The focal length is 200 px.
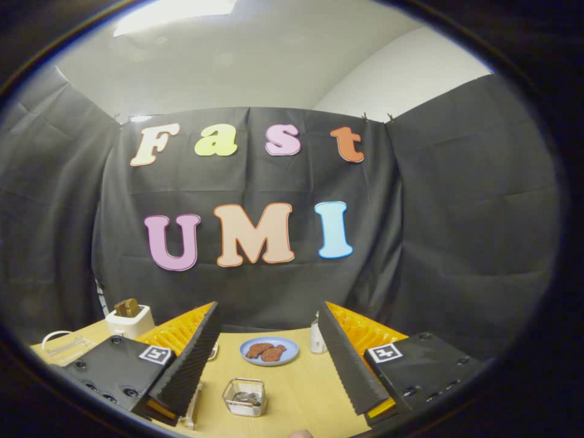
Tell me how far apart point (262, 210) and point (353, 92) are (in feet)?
5.391

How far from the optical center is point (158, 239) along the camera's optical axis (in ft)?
2.561

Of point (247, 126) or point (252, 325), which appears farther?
point (247, 126)

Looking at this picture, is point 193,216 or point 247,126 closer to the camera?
point 193,216

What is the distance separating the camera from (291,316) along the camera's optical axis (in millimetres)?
790

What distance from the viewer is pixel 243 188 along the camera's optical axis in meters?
0.886

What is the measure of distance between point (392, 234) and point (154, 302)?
1.229 meters

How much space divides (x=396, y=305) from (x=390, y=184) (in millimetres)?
726

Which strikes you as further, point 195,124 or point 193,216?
point 195,124

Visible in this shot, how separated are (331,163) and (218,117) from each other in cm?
71.7

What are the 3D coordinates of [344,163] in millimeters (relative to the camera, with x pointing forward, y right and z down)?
(985, 279, -334)

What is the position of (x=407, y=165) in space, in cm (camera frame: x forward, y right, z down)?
(91.3, 63.2, -33.7)

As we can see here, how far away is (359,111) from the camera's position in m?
1.420

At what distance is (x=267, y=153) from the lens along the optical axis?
94.8 cm

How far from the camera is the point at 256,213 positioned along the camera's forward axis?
0.869m

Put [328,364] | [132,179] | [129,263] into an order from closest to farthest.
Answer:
[328,364] → [129,263] → [132,179]

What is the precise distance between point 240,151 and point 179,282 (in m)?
0.784

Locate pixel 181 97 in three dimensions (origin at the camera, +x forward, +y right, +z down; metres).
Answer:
(1.659, -1.249, -1.689)

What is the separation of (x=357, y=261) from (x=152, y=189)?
42.53 inches

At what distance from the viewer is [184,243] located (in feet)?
2.613

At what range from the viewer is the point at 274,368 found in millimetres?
433

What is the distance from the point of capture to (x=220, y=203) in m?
0.855

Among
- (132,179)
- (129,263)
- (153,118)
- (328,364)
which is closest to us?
(328,364)
